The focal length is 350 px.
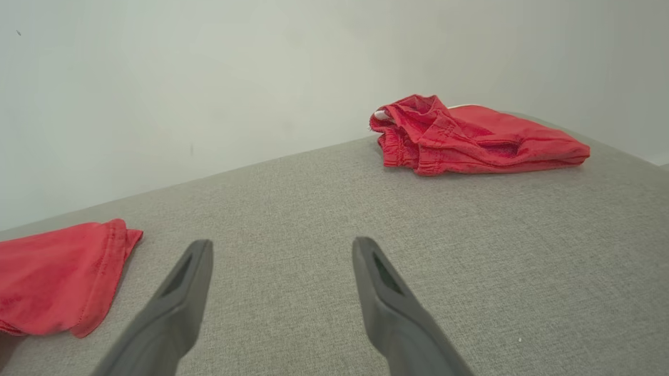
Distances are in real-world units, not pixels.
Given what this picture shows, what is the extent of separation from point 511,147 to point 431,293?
18.7 cm

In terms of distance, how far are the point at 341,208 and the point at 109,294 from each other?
0.203 m

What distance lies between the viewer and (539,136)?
331 mm

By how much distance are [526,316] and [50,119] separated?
2.341ft

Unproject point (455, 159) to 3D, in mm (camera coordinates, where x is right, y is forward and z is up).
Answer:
(106, 330, 24)

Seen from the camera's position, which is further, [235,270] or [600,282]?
[235,270]

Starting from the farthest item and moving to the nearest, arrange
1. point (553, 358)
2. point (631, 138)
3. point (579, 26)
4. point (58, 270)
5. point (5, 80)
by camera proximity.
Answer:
point (631, 138) > point (579, 26) > point (5, 80) > point (58, 270) > point (553, 358)

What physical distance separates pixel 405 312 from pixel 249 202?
0.965ft

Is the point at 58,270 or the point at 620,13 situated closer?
the point at 58,270

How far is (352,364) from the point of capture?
18.1 centimetres

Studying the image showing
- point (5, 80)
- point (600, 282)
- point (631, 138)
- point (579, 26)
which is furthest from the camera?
point (631, 138)

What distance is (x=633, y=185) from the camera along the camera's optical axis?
0.304 metres

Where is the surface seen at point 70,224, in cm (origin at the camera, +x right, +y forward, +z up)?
(-32.2, 38.7, -4.1)

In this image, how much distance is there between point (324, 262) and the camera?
253mm

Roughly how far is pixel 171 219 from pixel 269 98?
12.97 inches

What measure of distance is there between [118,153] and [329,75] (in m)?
0.394

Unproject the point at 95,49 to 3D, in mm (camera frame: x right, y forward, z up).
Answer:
(-375, 536, 219)

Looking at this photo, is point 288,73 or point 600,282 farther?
point 288,73

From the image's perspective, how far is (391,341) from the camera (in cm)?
7.7

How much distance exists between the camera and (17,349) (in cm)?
20.7

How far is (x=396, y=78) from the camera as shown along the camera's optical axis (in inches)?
25.43

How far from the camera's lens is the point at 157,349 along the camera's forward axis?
0.064 metres

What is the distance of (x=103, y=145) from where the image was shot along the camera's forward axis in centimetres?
58.6
